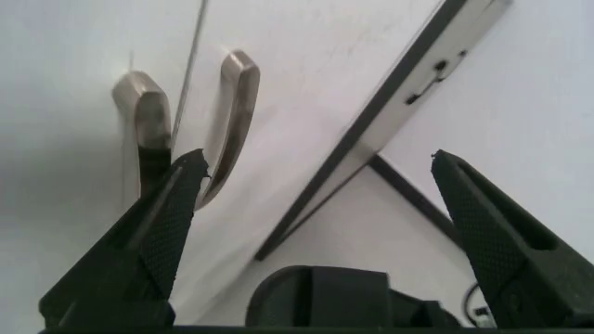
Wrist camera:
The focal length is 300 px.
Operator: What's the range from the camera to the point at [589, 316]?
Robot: 0.062 metres
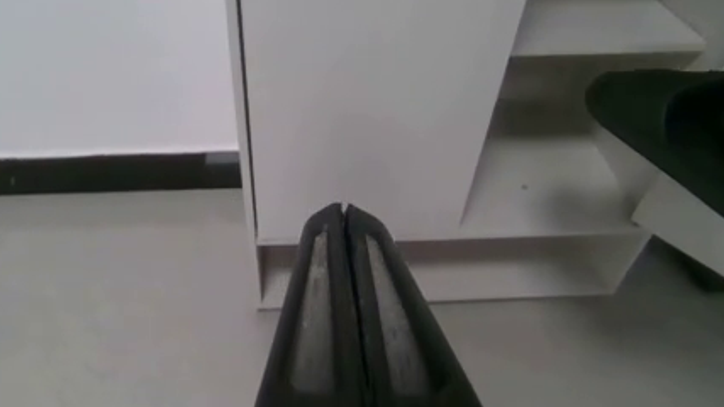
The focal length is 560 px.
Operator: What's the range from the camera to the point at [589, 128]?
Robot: 0.718 metres
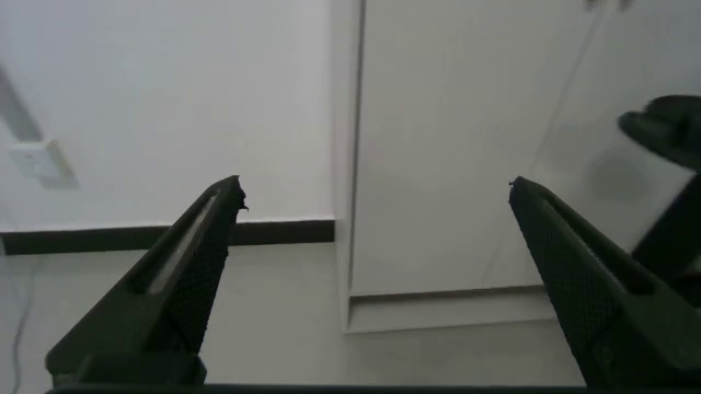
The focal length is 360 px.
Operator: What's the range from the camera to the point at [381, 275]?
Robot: 0.514 metres
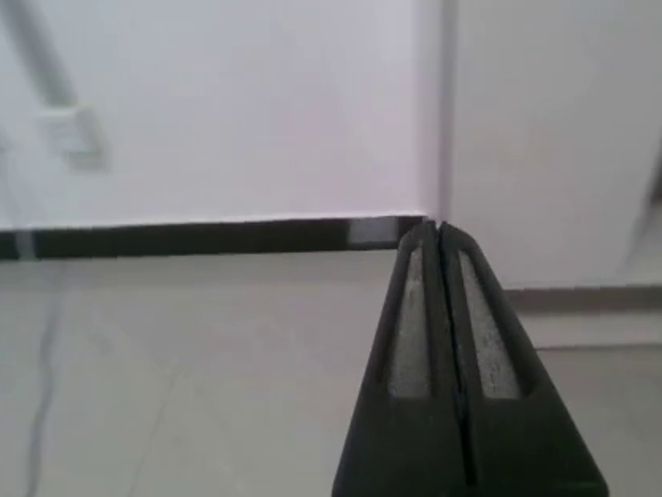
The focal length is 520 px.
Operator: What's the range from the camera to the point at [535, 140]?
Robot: 0.466 metres
